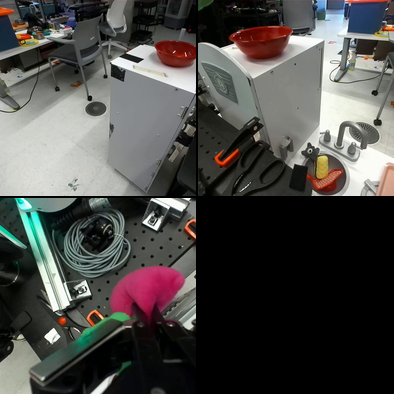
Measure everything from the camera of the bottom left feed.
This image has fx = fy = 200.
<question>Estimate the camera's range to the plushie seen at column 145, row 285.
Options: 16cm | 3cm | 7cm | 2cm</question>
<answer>16cm</answer>
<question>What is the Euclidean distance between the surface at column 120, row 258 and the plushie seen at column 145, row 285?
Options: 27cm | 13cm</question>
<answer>27cm</answer>
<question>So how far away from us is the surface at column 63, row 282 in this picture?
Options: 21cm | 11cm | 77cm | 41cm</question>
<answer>41cm</answer>
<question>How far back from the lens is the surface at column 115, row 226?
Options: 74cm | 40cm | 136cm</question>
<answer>40cm</answer>
